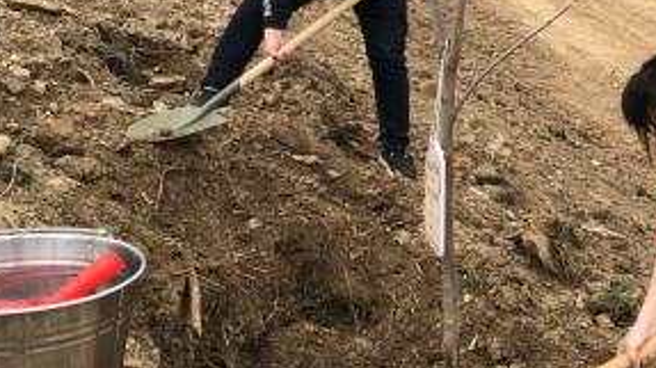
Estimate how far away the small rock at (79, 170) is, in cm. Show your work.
Edge pixels: (55, 165), (103, 170)
Real size ≈ 17.9 cm
Size in the image = sqrt((103 - 55)^2 + (170 - 165)^2) = 48 px
Focal length ≈ 1060 px
Distance = focal length * real size / size in the image = 1060 * 17.9 / 48 = 395.3 cm
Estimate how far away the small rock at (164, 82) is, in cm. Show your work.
Edge pixels: (147, 82), (184, 82)
Real size ≈ 17.9 cm
Size in the image = 184 - 147 = 37 px
Distance = focal length * real size / size in the image = 1060 * 17.9 / 37 = 512.8 cm
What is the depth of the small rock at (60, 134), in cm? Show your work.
Edge pixels: (30, 138), (84, 138)
Real size ≈ 20.7 cm
Size in the image = 84 - 30 = 54 px
Distance = focal length * real size / size in the image = 1060 * 20.7 / 54 = 406.3 cm
